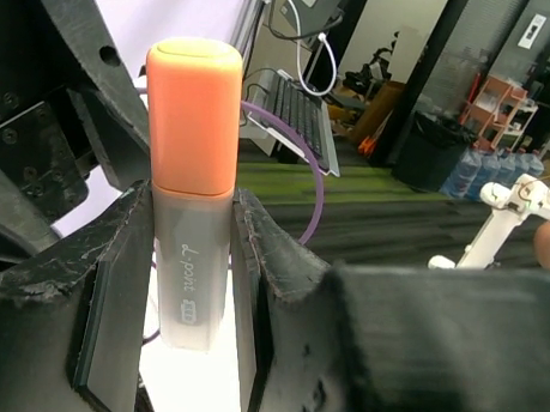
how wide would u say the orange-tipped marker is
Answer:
approx. 2.2cm
